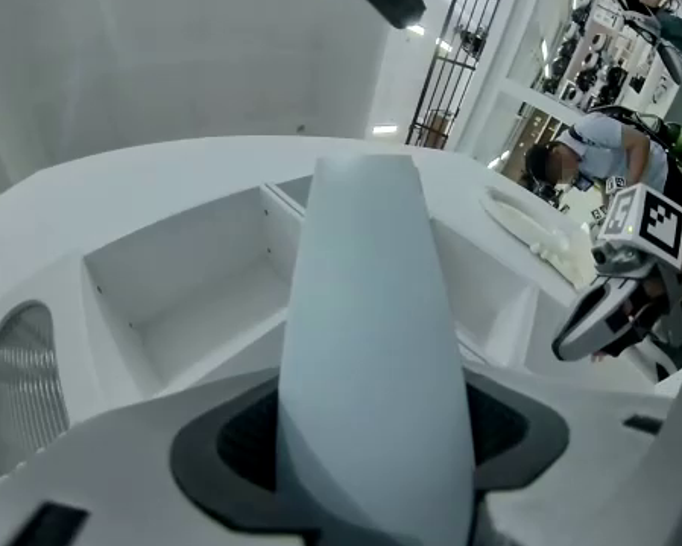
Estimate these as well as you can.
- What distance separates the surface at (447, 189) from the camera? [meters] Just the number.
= 1.194
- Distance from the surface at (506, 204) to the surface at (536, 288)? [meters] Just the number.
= 1.193
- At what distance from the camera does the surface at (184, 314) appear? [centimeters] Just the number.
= 50.6
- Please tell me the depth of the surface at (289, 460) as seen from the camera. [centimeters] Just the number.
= 7.1
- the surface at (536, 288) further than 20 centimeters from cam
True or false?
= true
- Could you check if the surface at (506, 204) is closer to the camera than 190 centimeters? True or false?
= true
